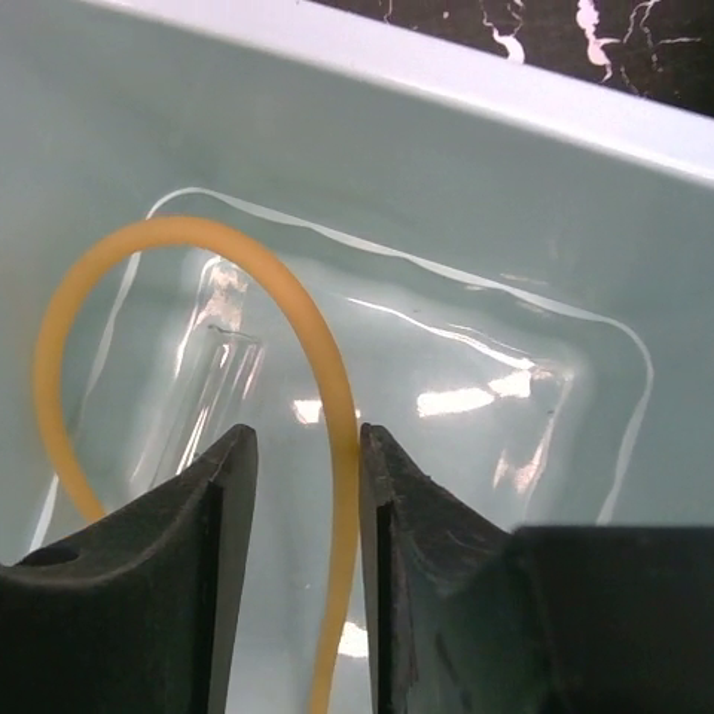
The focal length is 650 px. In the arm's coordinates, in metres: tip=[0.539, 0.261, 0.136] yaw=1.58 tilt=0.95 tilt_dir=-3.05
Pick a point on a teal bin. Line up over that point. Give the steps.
Teal bin: at (640, 296)
Where the gripper would land: (343, 427)
Gap right in the picture ~ 0.091 m
Gap up in the picture ~ 0.039 m
Picture right, in the arm's axes = (cos(yaw), sin(yaw)) = (cos(1.58), sin(1.58)) = (-0.009, 1.000)
Picture up, in the arm's axes = (-sin(yaw), cos(yaw)) = (-1.000, -0.009)
Move = gap right * picture right + gap up * picture up = 0.091 * (-0.009, 1.000) + 0.039 * (-1.000, -0.009) = (-0.040, 0.091) m
New position = tip + move = (0.539, 0.261) + (-0.040, 0.091) = (0.499, 0.352) m
Length of the move = sqrt((-0.040)**2 + 0.091**2) = 0.099 m
Lined up before moving (within 0.02 m)? 0.099 >= 0.02, so no
